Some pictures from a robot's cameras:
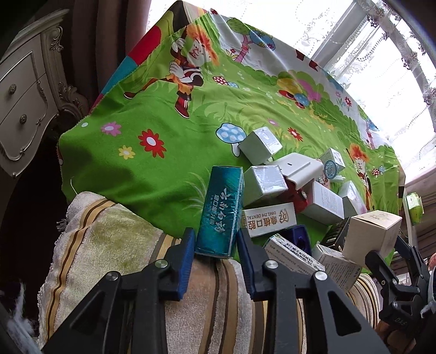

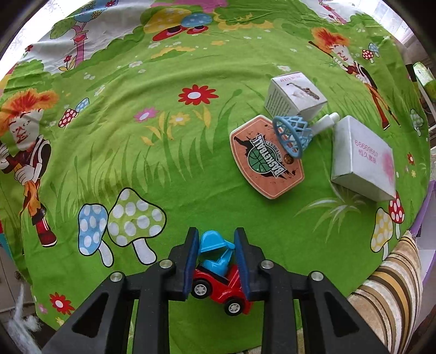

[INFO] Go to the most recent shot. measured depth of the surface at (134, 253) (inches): 5.0
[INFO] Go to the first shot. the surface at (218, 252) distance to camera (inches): 4.3
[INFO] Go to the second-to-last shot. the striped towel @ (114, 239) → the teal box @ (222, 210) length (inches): 3.2
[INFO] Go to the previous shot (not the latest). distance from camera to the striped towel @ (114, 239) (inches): 3.8
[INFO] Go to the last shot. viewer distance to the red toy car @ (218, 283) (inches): 3.7
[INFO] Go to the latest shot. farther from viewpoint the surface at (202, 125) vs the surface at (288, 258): surface at (202, 125)
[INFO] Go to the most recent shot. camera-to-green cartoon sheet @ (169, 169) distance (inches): 5.6
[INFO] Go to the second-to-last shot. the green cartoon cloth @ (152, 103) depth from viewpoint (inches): 7.2
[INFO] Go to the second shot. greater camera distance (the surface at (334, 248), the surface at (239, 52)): surface at (239, 52)
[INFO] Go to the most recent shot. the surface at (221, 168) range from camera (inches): 5.6
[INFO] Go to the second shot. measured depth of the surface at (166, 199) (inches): 5.4
